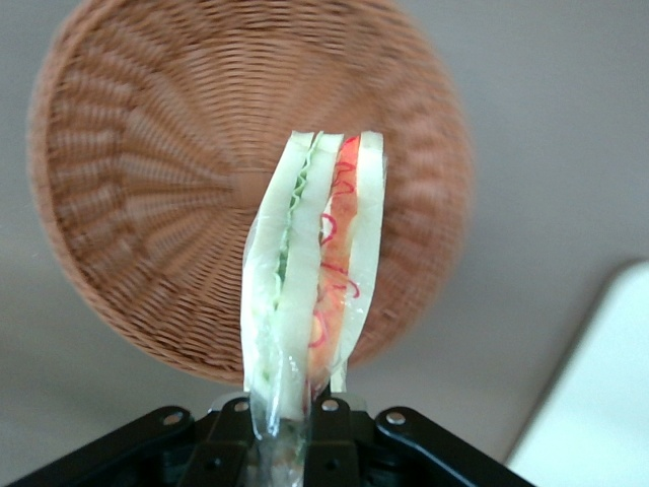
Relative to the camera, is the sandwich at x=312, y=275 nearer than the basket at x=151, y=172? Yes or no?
yes

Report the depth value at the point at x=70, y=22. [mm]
235 mm

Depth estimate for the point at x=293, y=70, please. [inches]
10.9 in

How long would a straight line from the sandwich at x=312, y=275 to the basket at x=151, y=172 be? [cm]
22.3 cm

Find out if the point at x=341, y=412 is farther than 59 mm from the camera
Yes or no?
yes

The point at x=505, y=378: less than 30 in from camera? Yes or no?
yes

